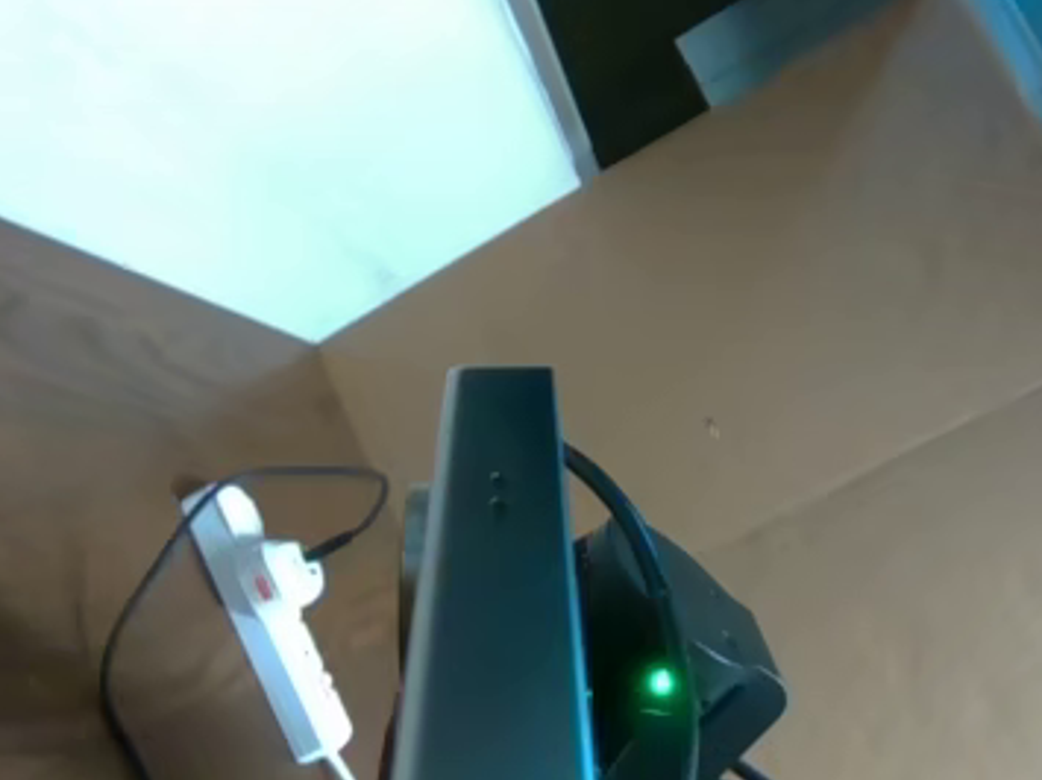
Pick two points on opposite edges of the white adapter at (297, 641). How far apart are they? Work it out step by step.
Actual size ≈ 20.4 cm
Endpoints: (225, 487), (344, 742)
Size in pixels = √((344 - 225)² + (742 - 487)²) = 281 px
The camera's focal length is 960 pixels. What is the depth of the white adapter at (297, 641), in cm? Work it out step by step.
Depth = focal length · actual size / size in pixels = 960 · 20.4 / 281 = 69.7 cm
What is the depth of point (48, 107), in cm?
56.8
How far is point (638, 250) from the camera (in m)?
1.044
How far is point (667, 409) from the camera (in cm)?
103.4
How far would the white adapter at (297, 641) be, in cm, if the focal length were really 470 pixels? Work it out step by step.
Depth = focal length · actual size / size in pixels = 470 · 20.4 / 281 = 34.1 cm
